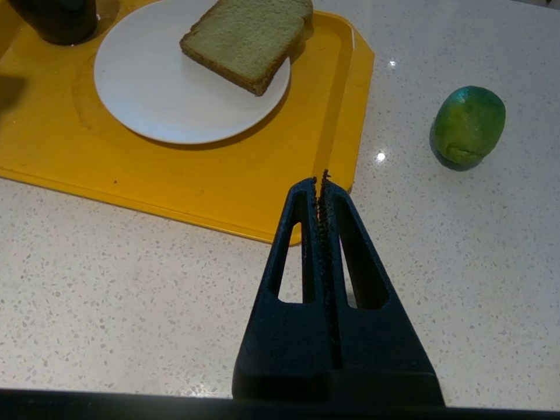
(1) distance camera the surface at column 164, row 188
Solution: Estimated at 0.356 metres.
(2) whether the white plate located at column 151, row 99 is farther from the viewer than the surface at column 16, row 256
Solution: yes
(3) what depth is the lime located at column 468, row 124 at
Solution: 0.345 metres.
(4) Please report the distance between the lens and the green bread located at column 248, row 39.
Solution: The green bread located at column 248, row 39 sits about 0.401 metres away.
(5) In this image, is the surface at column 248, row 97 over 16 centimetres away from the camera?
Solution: yes
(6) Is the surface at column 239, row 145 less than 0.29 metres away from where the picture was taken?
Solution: no
